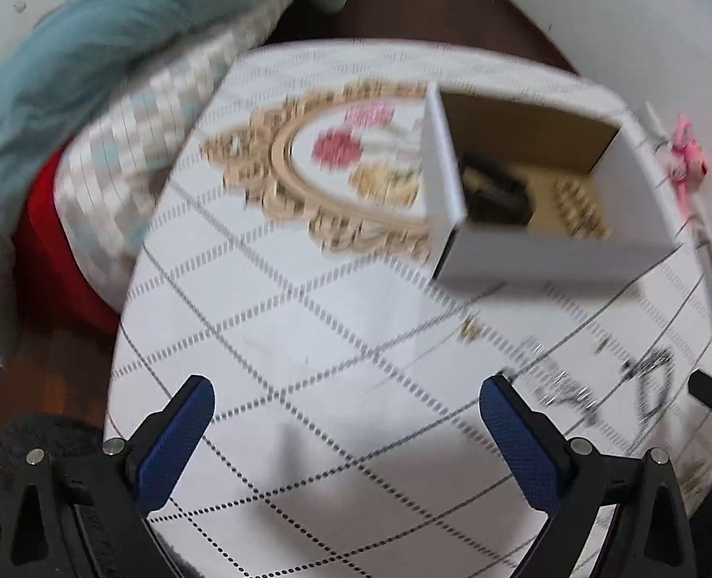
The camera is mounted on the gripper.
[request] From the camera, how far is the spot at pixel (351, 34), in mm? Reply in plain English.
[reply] The camera is separated from the spot at pixel (351, 34) by 1112 millimetres.
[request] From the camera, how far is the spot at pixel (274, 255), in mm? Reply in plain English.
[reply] The camera is separated from the spot at pixel (274, 255) by 223 millimetres.
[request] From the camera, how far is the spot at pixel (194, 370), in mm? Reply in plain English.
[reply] The camera is separated from the spot at pixel (194, 370) by 194 millimetres.
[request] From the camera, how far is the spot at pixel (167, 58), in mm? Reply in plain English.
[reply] The camera is separated from the spot at pixel (167, 58) by 310 millimetres.
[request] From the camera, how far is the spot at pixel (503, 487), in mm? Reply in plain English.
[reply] The camera is separated from the spot at pixel (503, 487) by 160 millimetres.
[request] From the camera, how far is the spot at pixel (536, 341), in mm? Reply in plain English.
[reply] The camera is separated from the spot at pixel (536, 341) by 193 millimetres.
